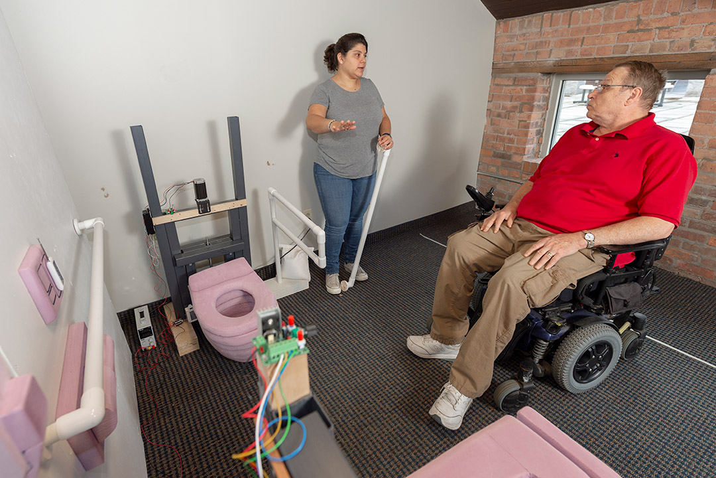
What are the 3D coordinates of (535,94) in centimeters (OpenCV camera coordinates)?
(134, -109, 296)

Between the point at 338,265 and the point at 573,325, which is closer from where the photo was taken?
the point at 573,325

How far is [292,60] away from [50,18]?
105cm

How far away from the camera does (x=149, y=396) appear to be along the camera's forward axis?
1662 millimetres

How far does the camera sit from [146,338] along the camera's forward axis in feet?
6.22

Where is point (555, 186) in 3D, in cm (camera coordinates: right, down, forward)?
(84, -22, 167)

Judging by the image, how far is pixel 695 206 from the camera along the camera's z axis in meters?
2.40

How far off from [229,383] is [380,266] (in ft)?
4.22

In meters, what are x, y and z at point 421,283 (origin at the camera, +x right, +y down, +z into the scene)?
(0.40, 0.28, 2.50)

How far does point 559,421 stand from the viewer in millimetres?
1561

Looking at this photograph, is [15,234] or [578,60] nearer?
[15,234]

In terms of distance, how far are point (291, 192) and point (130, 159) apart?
2.89ft

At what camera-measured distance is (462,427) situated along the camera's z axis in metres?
1.54

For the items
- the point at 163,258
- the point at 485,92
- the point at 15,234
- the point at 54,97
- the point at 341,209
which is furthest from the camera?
the point at 485,92

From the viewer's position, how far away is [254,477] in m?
1.06

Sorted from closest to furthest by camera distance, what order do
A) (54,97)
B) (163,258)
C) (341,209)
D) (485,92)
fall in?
1. (54,97)
2. (163,258)
3. (341,209)
4. (485,92)

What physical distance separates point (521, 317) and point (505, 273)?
167mm

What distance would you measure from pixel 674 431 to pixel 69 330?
6.72 ft

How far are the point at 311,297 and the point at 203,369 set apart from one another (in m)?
0.73

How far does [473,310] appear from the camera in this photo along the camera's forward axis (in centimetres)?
187

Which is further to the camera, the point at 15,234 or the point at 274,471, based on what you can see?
the point at 15,234

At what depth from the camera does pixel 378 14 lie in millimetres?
2367

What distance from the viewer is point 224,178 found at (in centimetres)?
214
